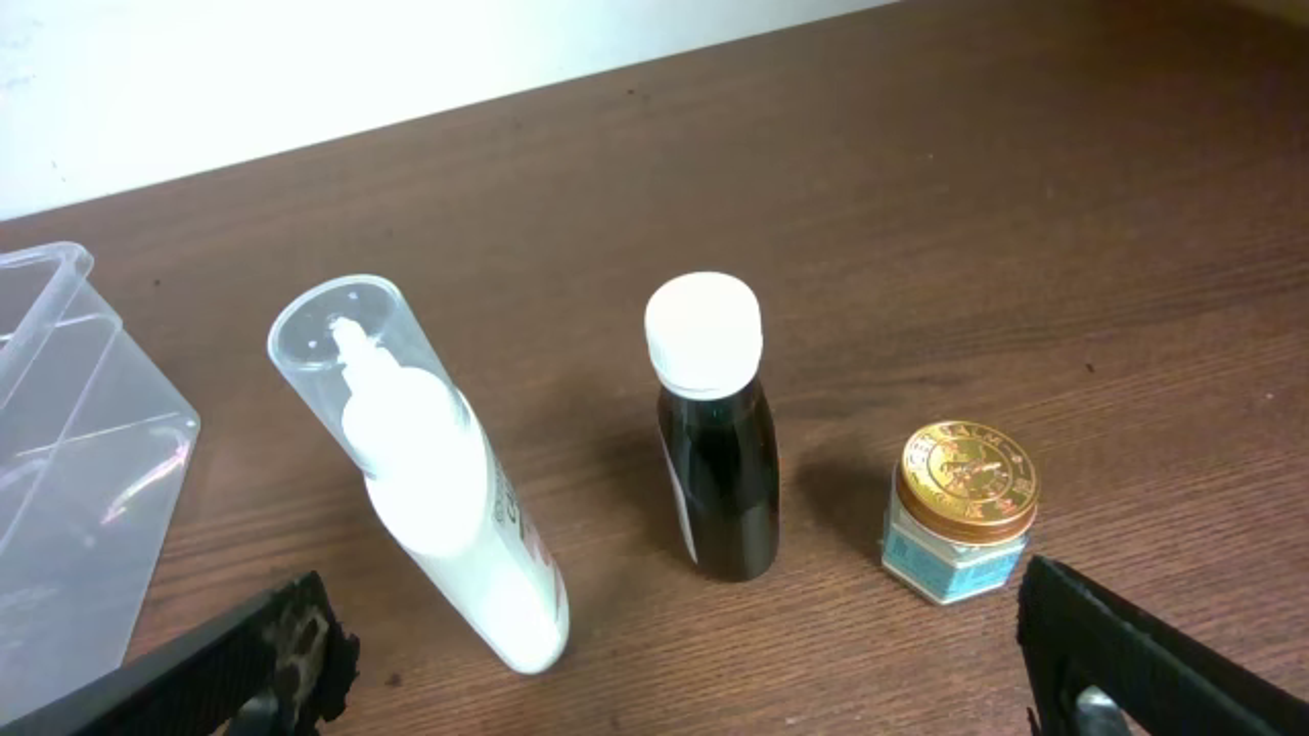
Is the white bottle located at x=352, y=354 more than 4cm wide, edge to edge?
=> no
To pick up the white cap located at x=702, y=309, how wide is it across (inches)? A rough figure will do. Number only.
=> 1
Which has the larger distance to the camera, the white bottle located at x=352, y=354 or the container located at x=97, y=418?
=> container
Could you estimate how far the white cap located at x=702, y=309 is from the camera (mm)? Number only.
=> 172
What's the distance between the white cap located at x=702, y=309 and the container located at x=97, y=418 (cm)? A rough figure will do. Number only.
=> 26
